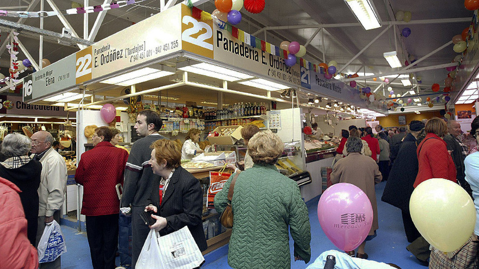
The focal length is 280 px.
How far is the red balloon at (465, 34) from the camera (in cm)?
667.2
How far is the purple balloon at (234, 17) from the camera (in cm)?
393.6
